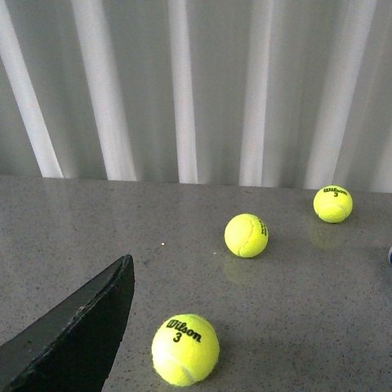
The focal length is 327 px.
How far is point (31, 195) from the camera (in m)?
0.634
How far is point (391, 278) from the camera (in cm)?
49.0
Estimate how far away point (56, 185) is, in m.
0.669
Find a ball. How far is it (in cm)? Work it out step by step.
Position in the image: (185, 349)
Opposite edges: (151, 354), (220, 345)
Apparent size = sqrt((220 - 151)^2 + (354 - 345)^2) = 70 px
True size ≈ 6.9 cm
Depth = focal length * true size / apparent size = 327 * 6.9 / 70 = 32.2 cm
